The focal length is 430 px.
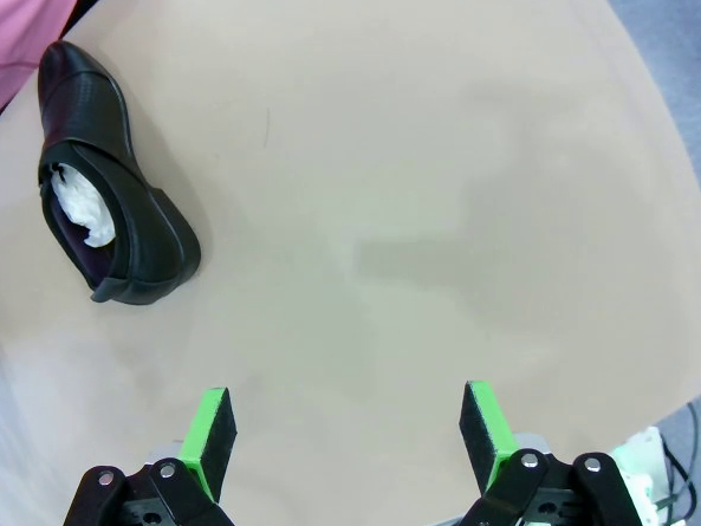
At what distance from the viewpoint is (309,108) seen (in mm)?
302

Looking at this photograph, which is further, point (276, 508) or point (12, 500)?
point (12, 500)

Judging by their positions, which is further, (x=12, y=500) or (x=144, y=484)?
(x=12, y=500)

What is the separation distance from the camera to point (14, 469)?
465mm

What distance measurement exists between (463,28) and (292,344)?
27.4 centimetres

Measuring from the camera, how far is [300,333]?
33.3cm

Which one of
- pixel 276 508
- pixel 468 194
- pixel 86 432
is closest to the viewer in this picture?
pixel 468 194

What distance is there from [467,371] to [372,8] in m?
0.283

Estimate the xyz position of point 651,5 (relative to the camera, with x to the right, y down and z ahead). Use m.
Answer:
(0.865, -0.742, 0.845)

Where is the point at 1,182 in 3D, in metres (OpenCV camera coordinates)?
(-0.400, -0.095, 0.371)

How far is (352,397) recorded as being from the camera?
1.099 ft

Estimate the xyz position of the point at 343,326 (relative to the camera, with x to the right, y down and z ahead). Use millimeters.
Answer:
(-5, 49, 326)

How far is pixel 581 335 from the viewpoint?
0.294 m

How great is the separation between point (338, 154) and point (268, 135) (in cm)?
5.6

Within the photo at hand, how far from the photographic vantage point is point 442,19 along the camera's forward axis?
0.273 meters

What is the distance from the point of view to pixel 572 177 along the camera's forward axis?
0.276 metres

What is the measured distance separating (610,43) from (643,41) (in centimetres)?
98.4

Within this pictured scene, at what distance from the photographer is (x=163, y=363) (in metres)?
0.363

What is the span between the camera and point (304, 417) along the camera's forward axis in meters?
0.346

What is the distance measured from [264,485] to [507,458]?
33.9cm

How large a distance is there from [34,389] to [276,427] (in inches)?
13.00

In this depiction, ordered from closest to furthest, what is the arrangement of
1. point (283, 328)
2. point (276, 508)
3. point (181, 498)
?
point (181, 498), point (283, 328), point (276, 508)
